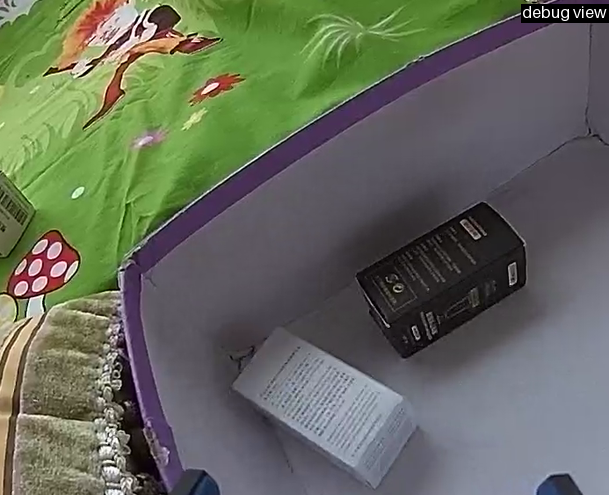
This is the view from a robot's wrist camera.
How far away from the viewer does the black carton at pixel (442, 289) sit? roughly 26.0 cm
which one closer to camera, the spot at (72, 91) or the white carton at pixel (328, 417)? the white carton at pixel (328, 417)
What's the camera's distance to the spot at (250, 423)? roughly 26.7 cm
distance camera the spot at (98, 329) roughly 21.6 cm
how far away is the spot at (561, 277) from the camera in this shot roughly 27.9 cm
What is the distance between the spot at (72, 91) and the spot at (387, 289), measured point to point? roughly 34.8 cm
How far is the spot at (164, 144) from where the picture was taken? roughly 30.6 cm
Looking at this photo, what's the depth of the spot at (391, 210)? roughly 30.0 cm
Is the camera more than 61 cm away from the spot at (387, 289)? nope
